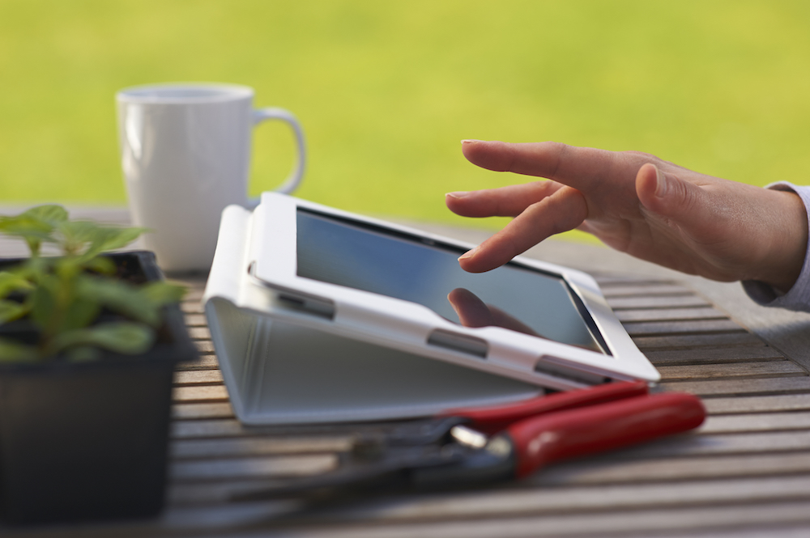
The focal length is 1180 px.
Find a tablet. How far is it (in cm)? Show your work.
Position in the image: (436, 299)
Edge pixels: (249, 241), (654, 367)
Apparent size = √((654 - 249)² + (367 - 241)²) = 424 px
True size ≈ 18.7 cm
Depth = focal length · true size / apparent size = 1180 · 18.7 / 424 = 52.0 cm
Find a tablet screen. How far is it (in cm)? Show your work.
Position in the image: (441, 281)
Edge pixels: (297, 237), (606, 346)
Apparent size = √((606 - 297)² + (346 - 237)²) = 328 px
True size ≈ 15.6 cm
Depth = focal length · true size / apparent size = 1180 · 15.6 / 328 = 56.1 cm
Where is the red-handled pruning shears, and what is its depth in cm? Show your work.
Position in the image: (504, 439)
Edge pixels: (238, 494), (701, 404)
Apparent size = √((701 - 238)² + (494 - 404)²) = 472 px
True size ≈ 18.0 cm
Depth = focal length · true size / apparent size = 1180 · 18.0 / 472 = 45.0 cm
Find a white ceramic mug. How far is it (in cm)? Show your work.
Position in the image: (190, 163)
Edge pixels: (166, 269), (208, 85)
Apparent size = √((208 - 166)² + (269 - 85)²) = 189 px
True size ≈ 11.4 cm
Depth = focal length · true size / apparent size = 1180 · 11.4 / 189 = 71.2 cm
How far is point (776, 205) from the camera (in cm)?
62.1
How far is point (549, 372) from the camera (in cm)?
49.4
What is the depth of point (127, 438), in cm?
41.2
